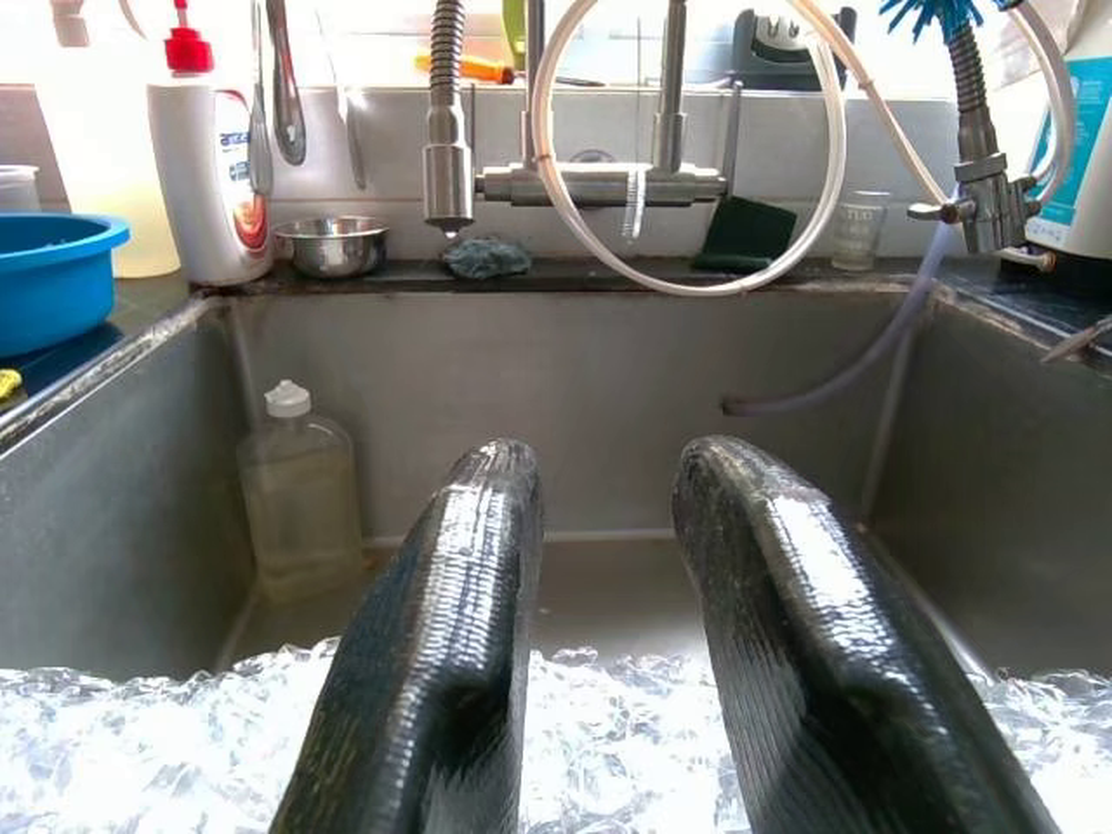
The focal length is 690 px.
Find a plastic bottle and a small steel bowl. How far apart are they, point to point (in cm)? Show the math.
Plastic bottle: at (296, 461), depth ≈ 48.9 cm
Small steel bowl: at (325, 247), depth ≈ 49.6 cm
Gap across the image ≈ 15.5 cm
Depth gap = 49.6 − 48.9 = 0.7 cm
Distance = √(gap across the image² + depth gap²) = √(15.5² + 0.7²) = 15.5 cm
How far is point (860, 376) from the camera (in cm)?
56.1
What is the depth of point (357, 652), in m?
0.060
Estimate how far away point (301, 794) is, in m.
0.051
